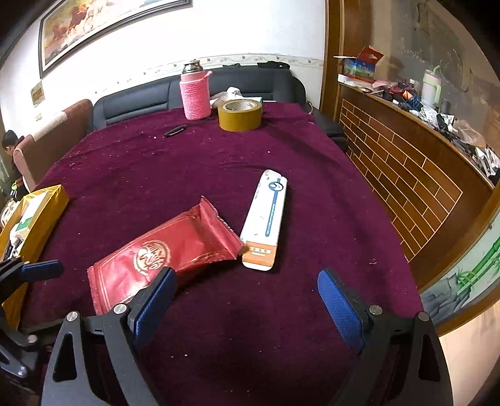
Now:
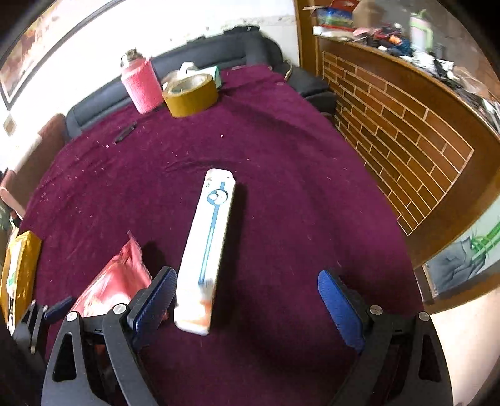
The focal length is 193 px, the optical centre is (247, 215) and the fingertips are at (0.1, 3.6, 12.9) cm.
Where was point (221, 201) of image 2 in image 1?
[278, 189]
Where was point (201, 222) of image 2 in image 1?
[263, 200]
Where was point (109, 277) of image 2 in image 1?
[178, 227]
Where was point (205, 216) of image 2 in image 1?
[267, 197]
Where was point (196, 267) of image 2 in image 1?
[262, 227]
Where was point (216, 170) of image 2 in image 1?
[271, 171]
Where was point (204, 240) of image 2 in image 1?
[267, 211]
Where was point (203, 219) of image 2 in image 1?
[265, 198]
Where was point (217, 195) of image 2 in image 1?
[276, 185]
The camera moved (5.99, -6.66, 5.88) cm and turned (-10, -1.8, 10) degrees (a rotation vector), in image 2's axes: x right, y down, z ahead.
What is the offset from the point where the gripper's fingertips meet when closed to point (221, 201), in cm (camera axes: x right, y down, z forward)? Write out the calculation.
Same point in image 1: (278, 189)
Lens distortion: small
Corrected for the turn = (278, 189) rotated by (10, 1.8, -10) degrees = (277, 148)
Parallax in x = 277 - 221 = 56 px
Pixels from centre = 277 - 247 = 30 px
Depth = (focal length * move right - pixels from centre * move ahead) / parallax = (193 * 5.99 - 30 * 5.88) / 56 = (1156.07 - 176.4) / 56 = 979.67 / 56 = 17.5 cm
Right of the camera = (x - centre x) * depth / focal length = (221 - 247) * 17.5 / 193 = -2.4 cm
Down from the camera = (y - centre y) * depth / focal length = (201 - 215) * 17.5 / 193 = -1.3 cm
From the fingertips = (right, down, depth) - fingertips = (-2.4, -1.3, 17.5) - (0.1, 3.6, 12.9) = (-2.5, -4.9, 4.6) cm
Would closing now pinch that exact spot? no
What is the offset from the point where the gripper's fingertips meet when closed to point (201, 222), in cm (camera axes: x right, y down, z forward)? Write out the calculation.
Same point in image 1: (263, 200)
Lens distortion: small
Corrected for the turn = (263, 200) rotated by (10, 1.8, -10) degrees = (264, 162)
Parallax in x = 264 - 201 = 63 px
Pixels from centre = 264 - 247 = 17 px
Depth = (focal length * move right - pixels from centre * move ahead) / parallax = (193 * 5.99 - 17 * 5.88) / 63 = (1156.07 - 99.96) / 63 = 1056.11 / 63 = 16.8 cm
Right of the camera = (x - centre x) * depth / focal length = (201 - 247) * 16.8 / 193 = -4.0 cm
Down from the camera = (y - centre y) * depth / focal length = (222 - 215) * 16.8 / 193 = 0.6 cm
From the fingertips = (right, down, depth) - fingertips = (-4.0, 0.6, 16.8) - (0.1, 3.6, 12.9) = (-4.1, -3.0, 3.9) cm
Would closing now pinch that exact spot? no
